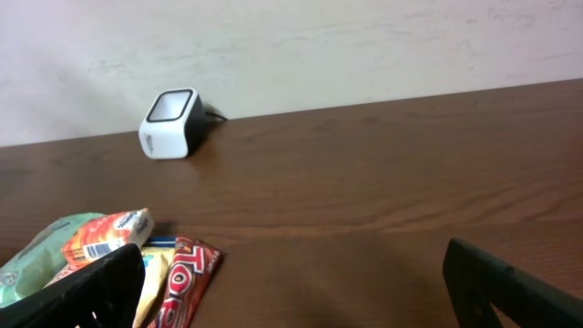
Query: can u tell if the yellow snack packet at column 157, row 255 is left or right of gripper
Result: Left.
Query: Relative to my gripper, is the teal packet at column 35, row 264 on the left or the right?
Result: Left.
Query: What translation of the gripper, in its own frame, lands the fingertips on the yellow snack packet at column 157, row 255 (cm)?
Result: Left by 13.1 centimeters, down by 13.3 centimeters and forward by 15.3 centimeters.
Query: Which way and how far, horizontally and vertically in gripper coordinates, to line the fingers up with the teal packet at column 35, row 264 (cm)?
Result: Left by 25.5 centimeters and down by 14.4 centimeters.
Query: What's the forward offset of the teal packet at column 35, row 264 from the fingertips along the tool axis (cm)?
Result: Approximately 15.1 centimeters.
